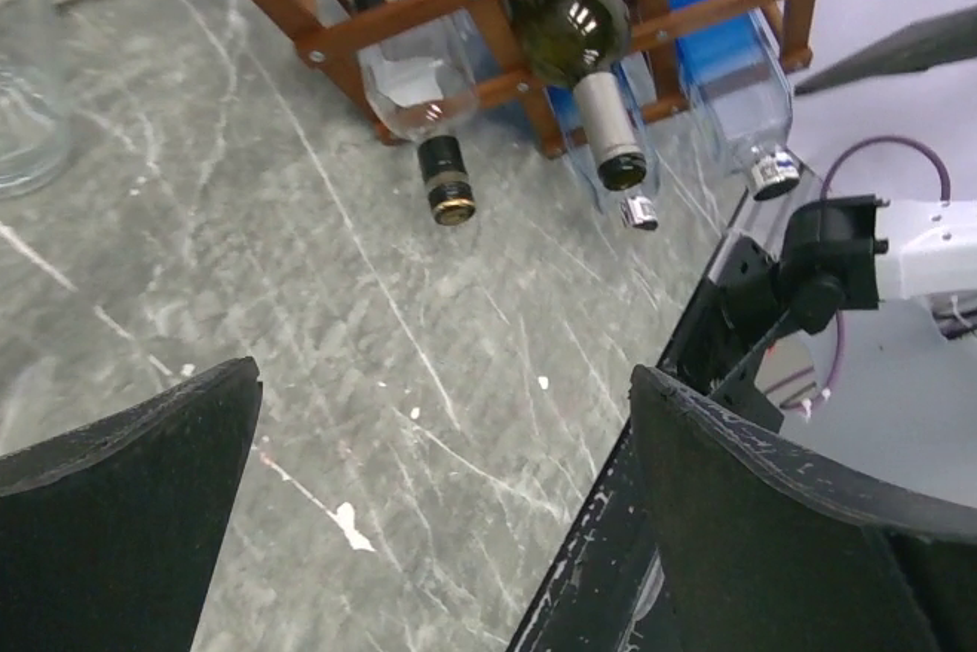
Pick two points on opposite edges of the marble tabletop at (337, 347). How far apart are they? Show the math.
Real size ≈ 41.5 cm
Opposite edges: (14, 199), (598, 468)
Size in pixels = sqrt((598 - 14)^2 + (468 - 199)^2) = 643 px
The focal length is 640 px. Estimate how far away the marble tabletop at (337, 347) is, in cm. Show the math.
Depth = focal length * real size / size in pixels = 640 * 41.5 / 643 = 41.3 cm
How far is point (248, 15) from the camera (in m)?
0.499
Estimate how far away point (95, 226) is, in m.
0.384
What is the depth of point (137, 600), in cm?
9.6
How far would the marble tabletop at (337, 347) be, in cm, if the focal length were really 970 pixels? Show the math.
Depth = focal length * real size / size in pixels = 970 * 41.5 / 643 = 62.6 cm
